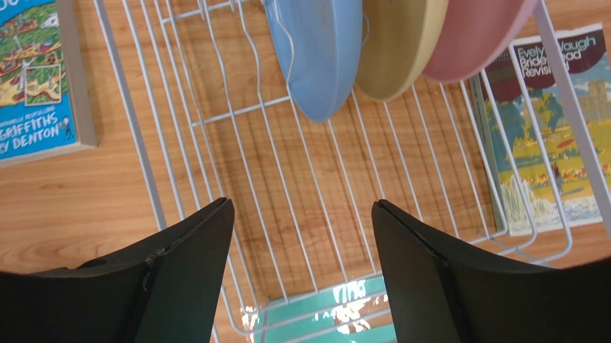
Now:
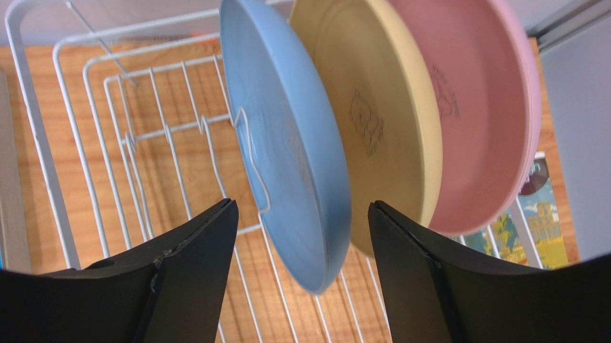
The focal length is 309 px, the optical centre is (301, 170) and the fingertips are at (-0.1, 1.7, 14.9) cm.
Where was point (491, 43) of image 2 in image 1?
out of view
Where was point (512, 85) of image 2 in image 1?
out of view
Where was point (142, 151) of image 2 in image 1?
[182, 37]
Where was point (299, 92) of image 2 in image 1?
out of view
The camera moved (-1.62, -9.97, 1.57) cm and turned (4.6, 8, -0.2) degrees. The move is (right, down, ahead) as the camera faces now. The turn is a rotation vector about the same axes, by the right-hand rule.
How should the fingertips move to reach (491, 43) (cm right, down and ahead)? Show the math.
In image 1: out of view, so can't triangulate
Depth: about 16.0 cm
Right of the camera: about 10.0 cm
Down from the camera: about -6.7 cm
Offset = (right, down, depth) - fingertips = (10.0, -6.7, 16.0) - (-0.1, 1.7, 14.9) = (10.1, -8.4, 1.1) cm
Is that point where the fingertips would close? no
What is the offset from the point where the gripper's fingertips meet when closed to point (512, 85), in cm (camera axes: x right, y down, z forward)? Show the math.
In image 1: out of view, so can't triangulate
Depth: about 15.7 cm
Right of the camera: about 10.9 cm
Down from the camera: about -4.4 cm
Offset = (right, down, depth) - fingertips = (10.9, -4.4, 15.7) - (-0.1, 1.7, 14.9) = (11.0, -6.1, 0.8) cm
Is that point where the fingertips would close? no
